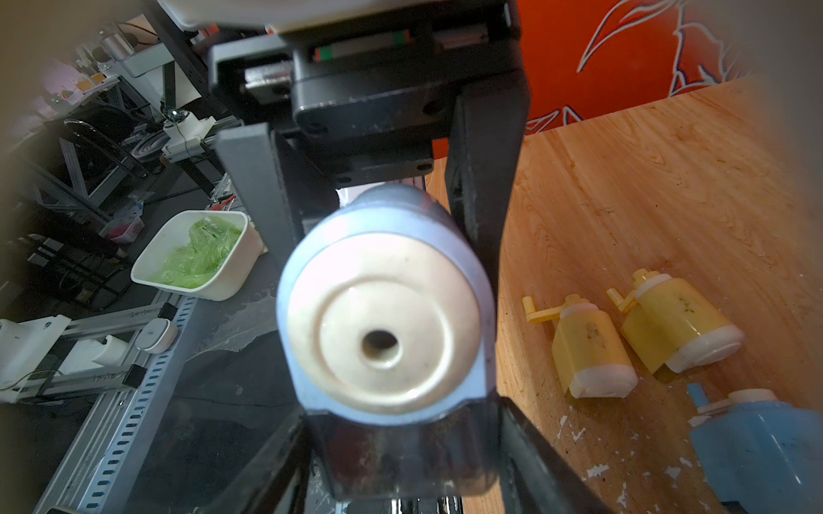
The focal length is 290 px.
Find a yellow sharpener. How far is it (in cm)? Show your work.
Location: (675, 329)
Edges: (633, 348), (703, 297)
Size in pixels = √((703 − 633)² + (348 − 297)²) = 87 px
Actual size ≈ 7.9 cm
Distance = focal length × actual size ÷ size in pixels = 290 × 7.9 ÷ 87 = 26.3 cm
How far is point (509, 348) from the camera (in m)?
0.350
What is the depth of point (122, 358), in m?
0.516
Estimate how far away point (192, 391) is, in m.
0.437
